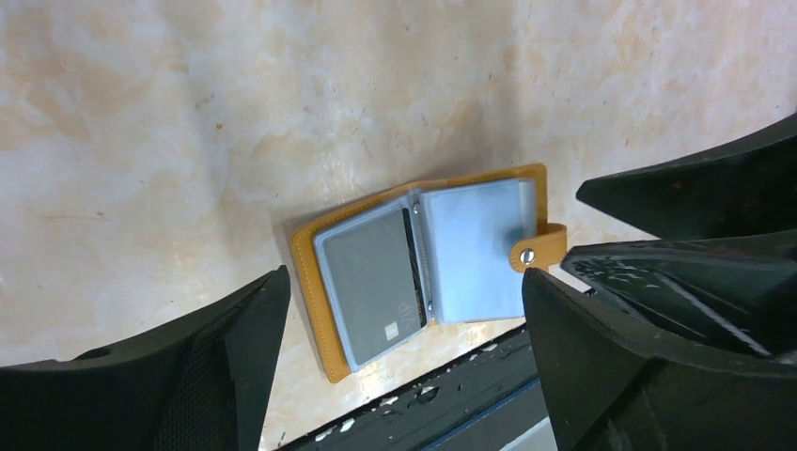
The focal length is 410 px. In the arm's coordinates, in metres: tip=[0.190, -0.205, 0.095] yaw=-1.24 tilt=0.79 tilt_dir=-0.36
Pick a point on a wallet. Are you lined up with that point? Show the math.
Wallet: at (414, 258)
Going straight down, the gripper lands at: (330, 230)
Offset right in the picture ≈ 0.052 m
Offset up in the picture ≈ -0.027 m
Picture right, in the arm's axes = (cos(yaw), sin(yaw)) = (cos(-1.24), sin(-1.24)) = (0.325, -0.946)
Picture up, in the arm's axes = (-sin(yaw), cos(yaw)) = (0.946, 0.325)
Move = offset right × picture right + offset up × picture up = 0.052 × (0.325, -0.946) + (-0.027) × (0.946, 0.325) = (-0.009, -0.058) m
Goal = tip + move = (0.190, -0.205) + (-0.009, -0.058) = (0.181, -0.263) m
Distance to move = √((-0.009)² + (-0.058)²) = 0.059 m
Lined up (within 0.02 m)? 0.059 ≥ 0.02, so no
